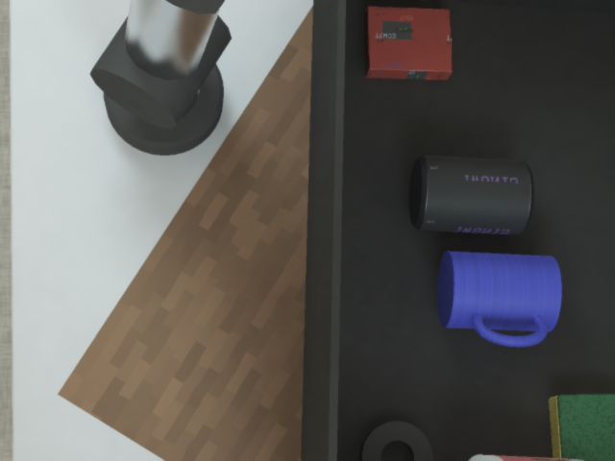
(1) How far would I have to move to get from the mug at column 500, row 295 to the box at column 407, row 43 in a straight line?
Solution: That's roughly 0.283 m.
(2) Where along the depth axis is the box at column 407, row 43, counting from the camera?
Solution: The camera is 1.139 m from the box at column 407, row 43.
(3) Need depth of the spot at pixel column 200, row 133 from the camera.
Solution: 1.089 m, roughly.
